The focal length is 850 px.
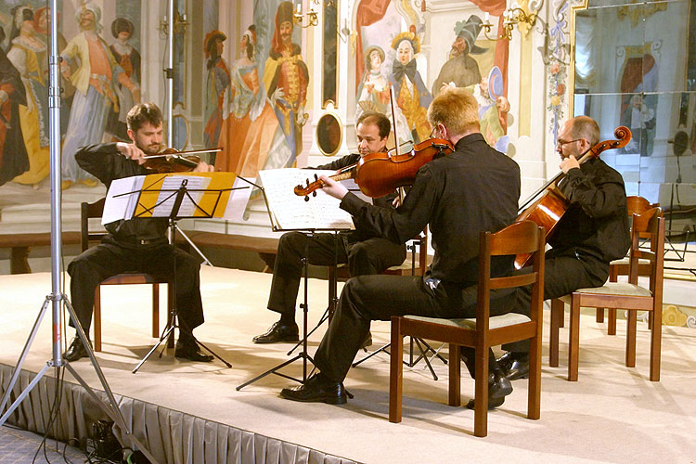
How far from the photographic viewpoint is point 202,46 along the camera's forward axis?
955 cm

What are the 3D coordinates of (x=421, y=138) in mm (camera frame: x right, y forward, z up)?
(668, 7742, 845)

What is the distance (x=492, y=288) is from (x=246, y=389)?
4.74ft

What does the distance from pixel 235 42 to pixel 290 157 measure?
152 cm

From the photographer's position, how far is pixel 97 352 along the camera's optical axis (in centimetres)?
498

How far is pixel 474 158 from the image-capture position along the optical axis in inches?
143

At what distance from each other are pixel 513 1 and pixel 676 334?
2.96 meters

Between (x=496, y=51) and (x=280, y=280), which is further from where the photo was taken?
(x=496, y=51)

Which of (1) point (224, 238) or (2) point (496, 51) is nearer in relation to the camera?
(2) point (496, 51)

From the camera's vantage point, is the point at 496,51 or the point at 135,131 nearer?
the point at 135,131

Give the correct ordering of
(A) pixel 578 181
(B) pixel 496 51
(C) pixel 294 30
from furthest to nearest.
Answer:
1. (C) pixel 294 30
2. (B) pixel 496 51
3. (A) pixel 578 181

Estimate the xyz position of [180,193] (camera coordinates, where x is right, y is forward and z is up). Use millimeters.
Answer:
(-850, 4336, 195)

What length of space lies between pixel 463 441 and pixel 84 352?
94.3 inches

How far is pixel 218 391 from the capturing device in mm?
4141

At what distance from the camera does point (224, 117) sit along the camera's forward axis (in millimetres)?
9523

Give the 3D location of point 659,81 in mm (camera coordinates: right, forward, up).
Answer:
(2304, 6324, 1116)

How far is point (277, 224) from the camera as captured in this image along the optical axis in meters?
4.00

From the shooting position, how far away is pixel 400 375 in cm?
361

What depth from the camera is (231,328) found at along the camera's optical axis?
18.7 feet

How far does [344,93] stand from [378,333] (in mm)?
3285

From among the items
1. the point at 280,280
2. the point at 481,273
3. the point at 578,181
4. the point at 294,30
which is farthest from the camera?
the point at 294,30

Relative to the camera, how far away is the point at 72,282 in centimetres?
476

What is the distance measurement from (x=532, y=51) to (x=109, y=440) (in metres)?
4.57
